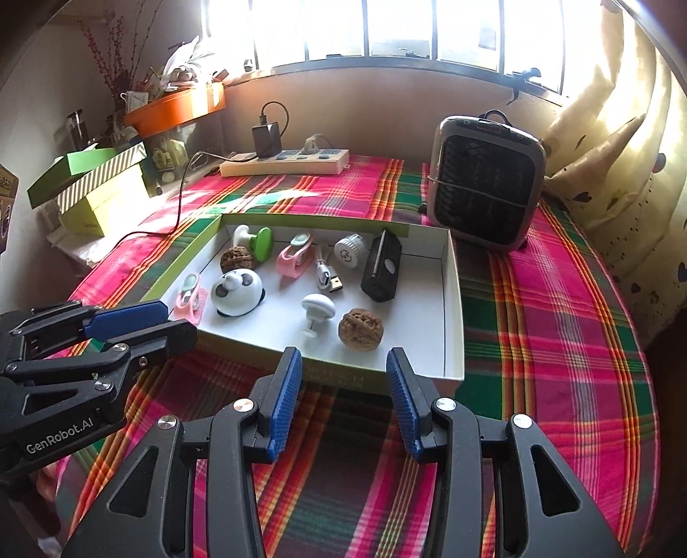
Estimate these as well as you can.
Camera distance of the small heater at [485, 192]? The depth is 21.4 cm.
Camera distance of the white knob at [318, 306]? The depth is 18.2 cm.
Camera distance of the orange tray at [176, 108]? The depth is 38.3 cm.
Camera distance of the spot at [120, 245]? The depth is 31.8 cm.
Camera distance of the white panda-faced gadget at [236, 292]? The depth is 20.1 cm.
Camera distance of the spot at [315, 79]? The depth is 44.4 cm.
